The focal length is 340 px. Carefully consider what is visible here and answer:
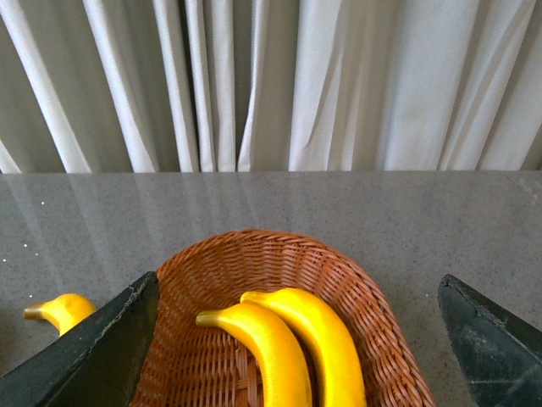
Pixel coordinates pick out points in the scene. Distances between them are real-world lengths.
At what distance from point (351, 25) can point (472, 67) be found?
0.212m

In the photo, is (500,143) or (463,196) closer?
(463,196)

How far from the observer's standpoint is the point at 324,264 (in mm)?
365

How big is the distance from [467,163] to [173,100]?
560 millimetres

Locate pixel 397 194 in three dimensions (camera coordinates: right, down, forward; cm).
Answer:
(22.0, -2.3, 58.7)

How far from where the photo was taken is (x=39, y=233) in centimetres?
50.8

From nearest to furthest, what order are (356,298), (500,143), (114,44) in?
(356,298) < (114,44) < (500,143)

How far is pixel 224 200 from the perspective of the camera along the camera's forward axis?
1.905 ft

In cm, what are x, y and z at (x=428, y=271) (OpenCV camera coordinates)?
(20.1, 8.2, 42.8)

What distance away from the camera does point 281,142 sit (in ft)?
2.110

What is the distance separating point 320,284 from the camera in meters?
0.370

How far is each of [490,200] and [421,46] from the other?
0.280 metres

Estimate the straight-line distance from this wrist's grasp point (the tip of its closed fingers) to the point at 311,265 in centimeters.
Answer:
28.1

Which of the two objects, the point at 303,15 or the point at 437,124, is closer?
the point at 303,15

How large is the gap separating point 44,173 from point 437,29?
0.762 metres

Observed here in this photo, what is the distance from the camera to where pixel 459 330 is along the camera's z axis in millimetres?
89

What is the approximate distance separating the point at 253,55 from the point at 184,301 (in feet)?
1.261

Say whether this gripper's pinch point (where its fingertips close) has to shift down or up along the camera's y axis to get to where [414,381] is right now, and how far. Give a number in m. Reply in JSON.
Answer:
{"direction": "down", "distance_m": 0.106}

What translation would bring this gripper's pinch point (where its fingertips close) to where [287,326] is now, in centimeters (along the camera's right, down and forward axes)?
(0.7, 8.6, 20.6)

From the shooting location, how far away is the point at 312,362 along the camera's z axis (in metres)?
0.295

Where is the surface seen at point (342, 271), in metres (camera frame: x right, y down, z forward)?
(0.073, 0.066, 0.347)

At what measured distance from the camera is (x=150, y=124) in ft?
2.088

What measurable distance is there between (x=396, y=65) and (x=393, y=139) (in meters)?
0.131

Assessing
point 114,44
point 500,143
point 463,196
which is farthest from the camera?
point 500,143

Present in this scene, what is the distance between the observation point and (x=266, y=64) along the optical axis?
1.805 ft

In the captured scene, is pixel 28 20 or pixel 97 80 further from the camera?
pixel 97 80

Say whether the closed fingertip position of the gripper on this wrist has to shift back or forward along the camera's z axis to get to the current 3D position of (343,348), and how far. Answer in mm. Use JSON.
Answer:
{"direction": "forward", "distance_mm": 180}
